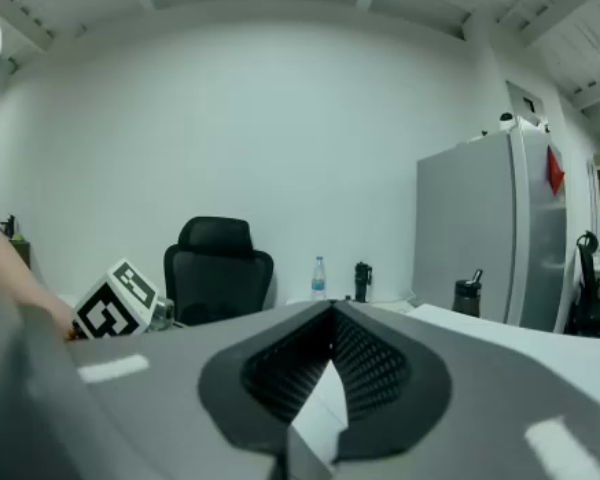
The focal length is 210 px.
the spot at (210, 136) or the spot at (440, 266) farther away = spot at (210, 136)
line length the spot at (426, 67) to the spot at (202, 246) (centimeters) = 172.5
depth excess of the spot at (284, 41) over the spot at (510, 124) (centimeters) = 45.7
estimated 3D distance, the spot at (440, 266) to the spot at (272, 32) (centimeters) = 165.8
